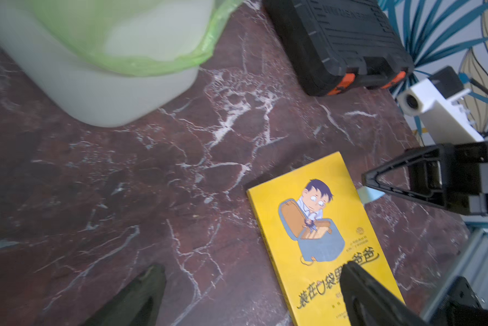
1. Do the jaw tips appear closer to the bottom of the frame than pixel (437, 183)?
Yes.
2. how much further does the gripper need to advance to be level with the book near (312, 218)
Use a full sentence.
In the pointing direction, the distance still to close between the jaws and the book near (312, 218) is 16.0 cm.
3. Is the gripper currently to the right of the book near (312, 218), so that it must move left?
No
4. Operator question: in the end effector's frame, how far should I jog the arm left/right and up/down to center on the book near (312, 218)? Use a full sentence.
To center the book near (312, 218) on the tool axis, the gripper moves 9.4 cm to the right and 11.2 cm down.
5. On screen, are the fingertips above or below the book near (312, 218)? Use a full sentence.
In the picture, the fingertips are below the book near (312, 218).
